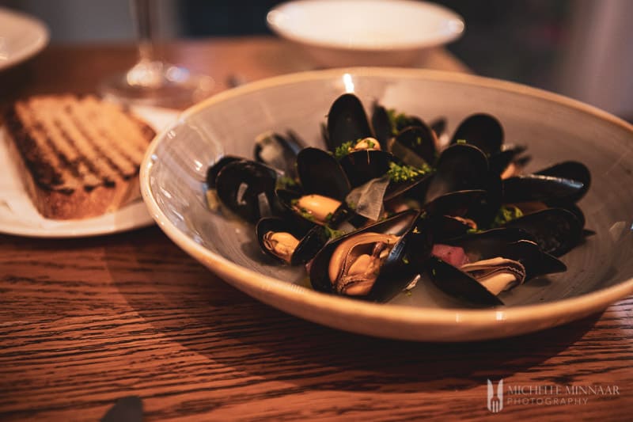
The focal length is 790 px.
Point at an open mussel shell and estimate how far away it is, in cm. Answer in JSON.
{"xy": [509, 250], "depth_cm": 33.6}
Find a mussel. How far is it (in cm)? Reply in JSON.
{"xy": [489, 264], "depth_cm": 32.9}
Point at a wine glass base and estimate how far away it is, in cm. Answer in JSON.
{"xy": [157, 86], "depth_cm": 61.2}
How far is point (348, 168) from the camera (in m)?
0.371
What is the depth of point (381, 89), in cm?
44.6
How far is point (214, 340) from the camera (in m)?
0.332
